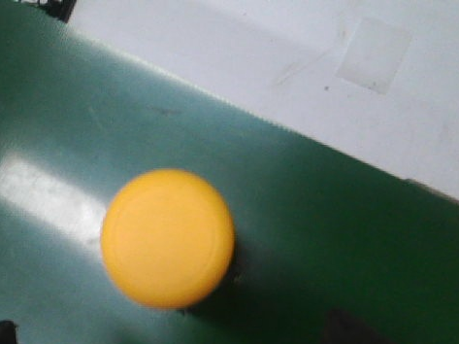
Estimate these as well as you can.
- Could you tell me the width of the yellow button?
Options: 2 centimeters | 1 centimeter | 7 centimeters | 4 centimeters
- 4 centimeters
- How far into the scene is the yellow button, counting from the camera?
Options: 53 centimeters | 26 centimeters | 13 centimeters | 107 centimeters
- 13 centimeters
